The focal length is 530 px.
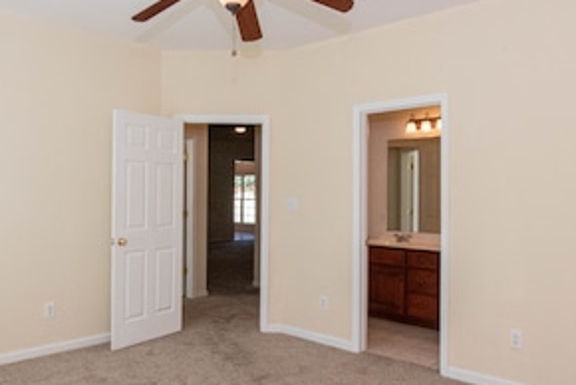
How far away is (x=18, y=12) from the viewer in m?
3.76

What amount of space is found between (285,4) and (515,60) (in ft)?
5.03

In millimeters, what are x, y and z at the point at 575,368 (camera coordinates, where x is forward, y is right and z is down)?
(3237, 1680, 1041)

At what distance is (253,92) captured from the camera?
15.7 feet

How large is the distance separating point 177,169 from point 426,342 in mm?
2610

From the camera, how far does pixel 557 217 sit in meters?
3.33

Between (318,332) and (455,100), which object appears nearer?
(455,100)

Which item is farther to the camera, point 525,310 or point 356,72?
point 356,72

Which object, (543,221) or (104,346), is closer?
(543,221)

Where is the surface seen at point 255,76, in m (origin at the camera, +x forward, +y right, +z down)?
(4.77, -0.31, -1.04)

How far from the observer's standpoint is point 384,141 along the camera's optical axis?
5.62 m

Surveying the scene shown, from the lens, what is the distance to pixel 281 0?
3.55m

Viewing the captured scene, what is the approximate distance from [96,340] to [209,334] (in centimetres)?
95

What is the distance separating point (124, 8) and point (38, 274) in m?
2.07

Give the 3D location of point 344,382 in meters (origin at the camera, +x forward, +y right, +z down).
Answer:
(3.56, 0.36, 1.27)

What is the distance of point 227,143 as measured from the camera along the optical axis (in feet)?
39.2

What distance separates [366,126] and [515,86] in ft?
3.95

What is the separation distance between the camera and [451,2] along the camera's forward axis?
3658 mm

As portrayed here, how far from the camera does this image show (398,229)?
19.2ft

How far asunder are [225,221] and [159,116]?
25.5ft

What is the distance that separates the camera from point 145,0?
11.6ft
